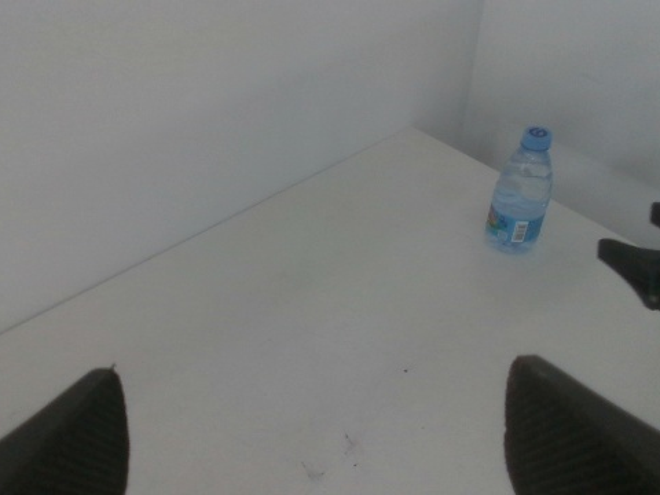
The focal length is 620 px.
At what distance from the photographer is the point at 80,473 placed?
9.5 centimetres

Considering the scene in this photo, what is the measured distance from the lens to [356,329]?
71.8 cm

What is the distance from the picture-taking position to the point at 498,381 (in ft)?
2.162

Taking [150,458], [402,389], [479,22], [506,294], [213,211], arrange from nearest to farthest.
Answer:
[150,458] → [402,389] → [506,294] → [213,211] → [479,22]

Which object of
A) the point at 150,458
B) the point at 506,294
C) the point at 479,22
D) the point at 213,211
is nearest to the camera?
the point at 150,458

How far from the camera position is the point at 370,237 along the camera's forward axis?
32.84 inches

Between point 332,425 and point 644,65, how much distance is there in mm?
626

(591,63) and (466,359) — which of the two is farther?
(591,63)

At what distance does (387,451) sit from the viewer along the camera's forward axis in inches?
23.64

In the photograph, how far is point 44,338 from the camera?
0.702 metres

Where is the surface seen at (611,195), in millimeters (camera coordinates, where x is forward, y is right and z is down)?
(985, 430, -79)

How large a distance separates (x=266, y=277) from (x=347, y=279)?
0.334 feet

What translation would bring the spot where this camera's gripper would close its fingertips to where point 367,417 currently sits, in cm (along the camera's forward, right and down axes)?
(51.0, 4.0, 14.0)

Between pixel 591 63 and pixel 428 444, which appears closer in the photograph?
pixel 428 444

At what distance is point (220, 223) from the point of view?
85.5 cm

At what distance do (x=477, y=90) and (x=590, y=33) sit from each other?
0.238m

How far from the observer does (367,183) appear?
3.012 ft

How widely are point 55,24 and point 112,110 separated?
110 mm

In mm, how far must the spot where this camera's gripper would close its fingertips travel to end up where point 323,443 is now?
513

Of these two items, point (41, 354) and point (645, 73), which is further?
point (645, 73)

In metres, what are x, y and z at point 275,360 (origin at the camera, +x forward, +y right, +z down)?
(0.684, -0.060, 0.125)

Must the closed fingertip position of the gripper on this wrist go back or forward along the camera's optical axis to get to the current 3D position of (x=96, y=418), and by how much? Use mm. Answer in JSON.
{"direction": "back", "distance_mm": 19}

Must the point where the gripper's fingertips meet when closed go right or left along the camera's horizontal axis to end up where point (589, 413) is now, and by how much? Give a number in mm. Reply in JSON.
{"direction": "right", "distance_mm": 41}

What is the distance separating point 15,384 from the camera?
0.655 m

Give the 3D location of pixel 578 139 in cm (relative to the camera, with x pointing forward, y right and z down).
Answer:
(98.1, 37.9, -16.5)

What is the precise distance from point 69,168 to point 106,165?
0.043 m

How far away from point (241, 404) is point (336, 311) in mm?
164
